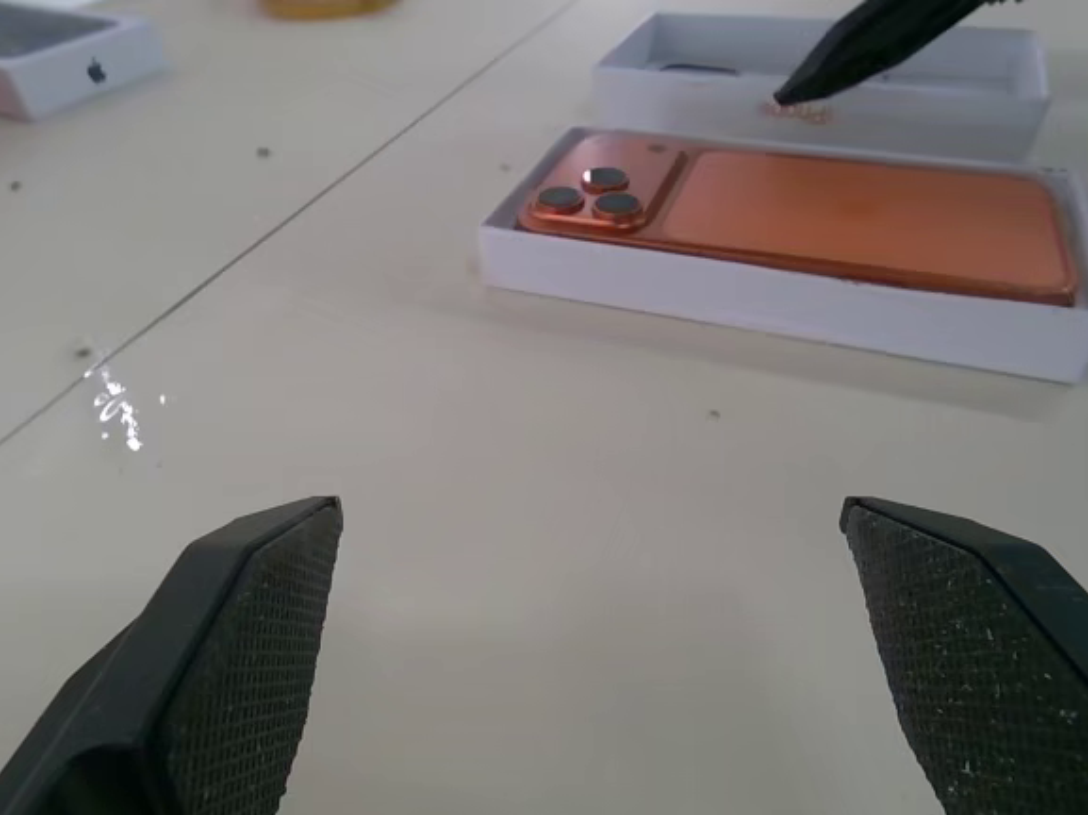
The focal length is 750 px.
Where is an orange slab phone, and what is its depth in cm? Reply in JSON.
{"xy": [709, 193], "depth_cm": 24.2}
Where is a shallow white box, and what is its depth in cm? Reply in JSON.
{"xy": [23, 85], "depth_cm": 38.5}
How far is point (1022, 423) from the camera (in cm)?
18.6
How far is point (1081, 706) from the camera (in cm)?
6.0
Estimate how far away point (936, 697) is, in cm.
8.1
